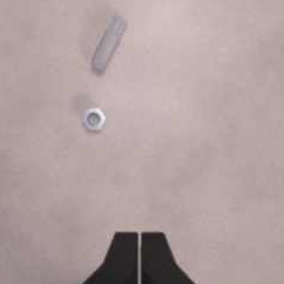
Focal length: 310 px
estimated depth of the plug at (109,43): 276 mm.
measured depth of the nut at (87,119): 284 mm.
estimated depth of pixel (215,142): 300 mm.
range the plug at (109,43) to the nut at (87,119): 68 mm.
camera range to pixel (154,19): 290 mm.
